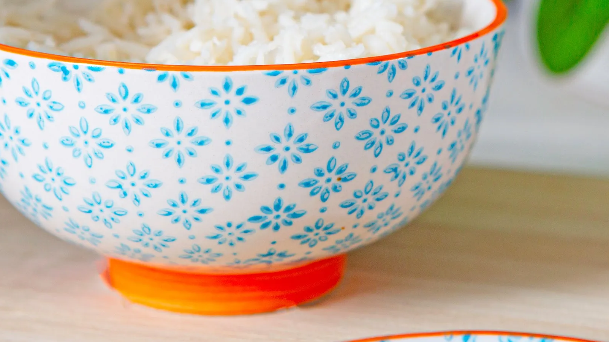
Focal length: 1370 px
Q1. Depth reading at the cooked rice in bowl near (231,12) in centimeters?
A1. 29.6 cm

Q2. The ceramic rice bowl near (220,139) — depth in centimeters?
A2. 26.1 cm

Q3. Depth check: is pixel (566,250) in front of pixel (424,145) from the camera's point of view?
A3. no

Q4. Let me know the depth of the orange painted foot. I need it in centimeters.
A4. 28.6 cm

